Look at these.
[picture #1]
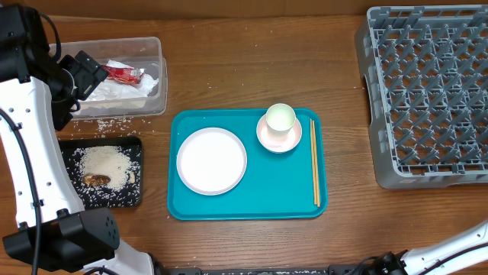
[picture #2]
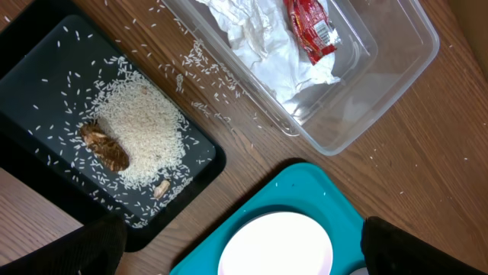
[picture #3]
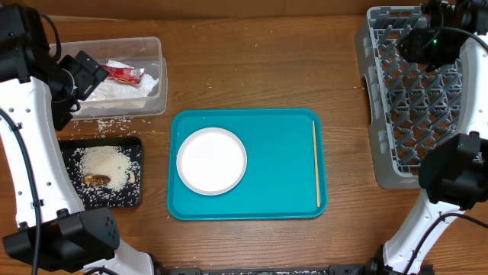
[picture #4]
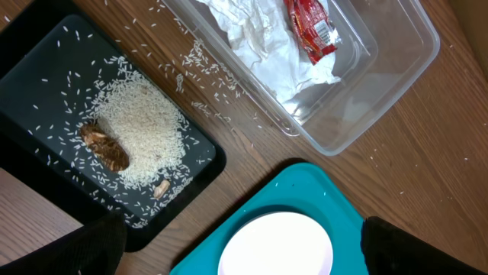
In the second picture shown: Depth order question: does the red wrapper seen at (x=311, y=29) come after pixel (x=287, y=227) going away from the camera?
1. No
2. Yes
1
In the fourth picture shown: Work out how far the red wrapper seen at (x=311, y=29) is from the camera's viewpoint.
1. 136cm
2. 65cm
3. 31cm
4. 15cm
3
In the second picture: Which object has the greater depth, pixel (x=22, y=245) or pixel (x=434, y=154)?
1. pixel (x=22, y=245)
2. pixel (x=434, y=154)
2
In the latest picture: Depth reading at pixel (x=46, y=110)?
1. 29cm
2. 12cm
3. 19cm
1
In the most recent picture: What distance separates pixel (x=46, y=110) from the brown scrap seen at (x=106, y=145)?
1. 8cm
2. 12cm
1
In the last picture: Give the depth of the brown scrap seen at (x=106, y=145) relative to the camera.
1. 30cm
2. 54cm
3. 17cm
1
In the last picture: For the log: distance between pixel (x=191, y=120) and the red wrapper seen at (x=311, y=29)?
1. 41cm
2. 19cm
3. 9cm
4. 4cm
2
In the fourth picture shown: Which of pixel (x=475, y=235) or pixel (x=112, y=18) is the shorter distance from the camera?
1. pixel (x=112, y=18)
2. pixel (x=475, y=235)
1
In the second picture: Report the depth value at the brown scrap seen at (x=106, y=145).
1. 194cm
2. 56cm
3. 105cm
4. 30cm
4
